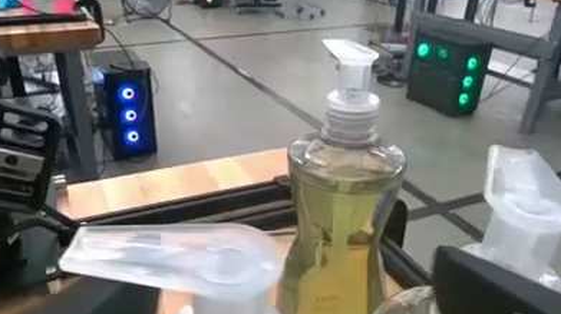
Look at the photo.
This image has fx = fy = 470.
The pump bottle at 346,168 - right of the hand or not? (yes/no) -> yes
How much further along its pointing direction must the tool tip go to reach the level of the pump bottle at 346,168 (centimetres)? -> 13.8 cm
